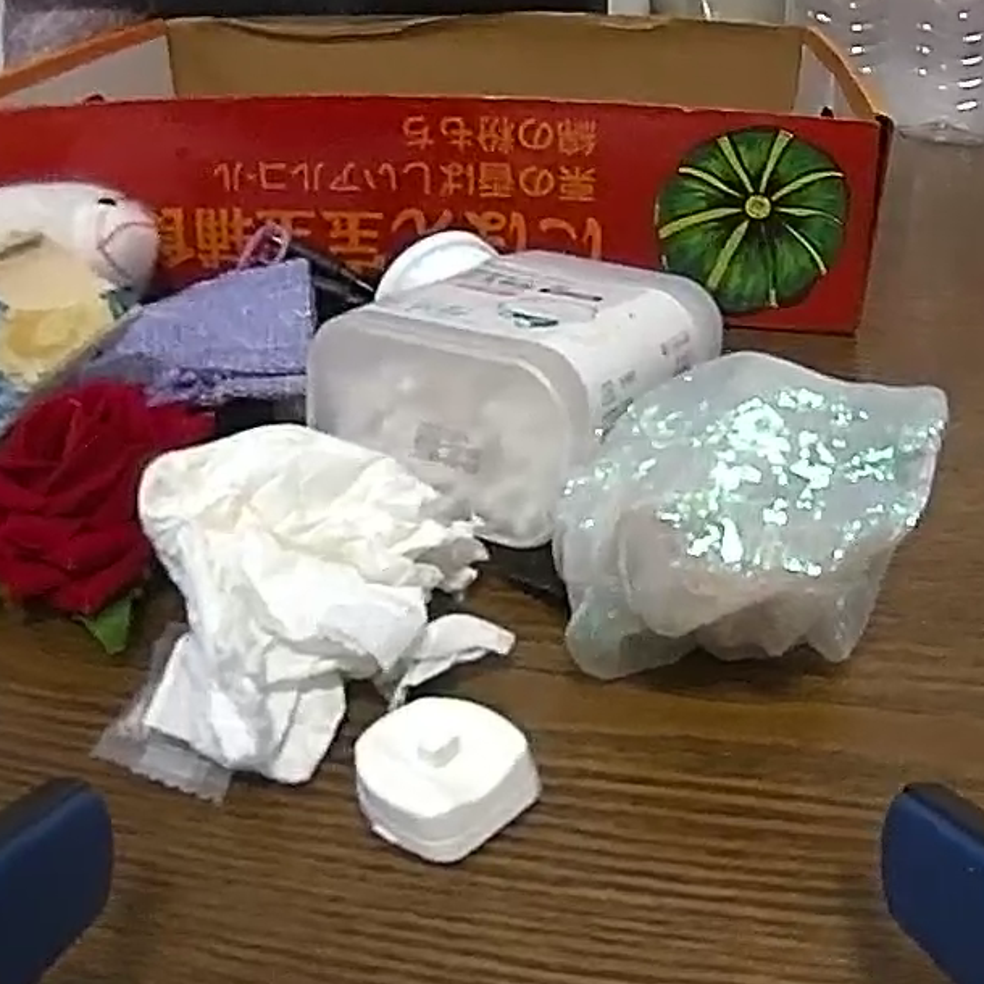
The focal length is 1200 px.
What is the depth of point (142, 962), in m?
0.161
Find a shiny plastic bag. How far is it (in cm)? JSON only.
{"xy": [744, 505], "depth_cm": 18.9}
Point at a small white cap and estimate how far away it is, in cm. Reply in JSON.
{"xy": [439, 768], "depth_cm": 18.5}
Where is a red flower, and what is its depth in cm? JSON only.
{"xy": [45, 520], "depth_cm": 22.4}
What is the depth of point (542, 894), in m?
0.175
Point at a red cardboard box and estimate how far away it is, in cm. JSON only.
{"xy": [708, 149], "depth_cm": 34.0}
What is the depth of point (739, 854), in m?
0.181
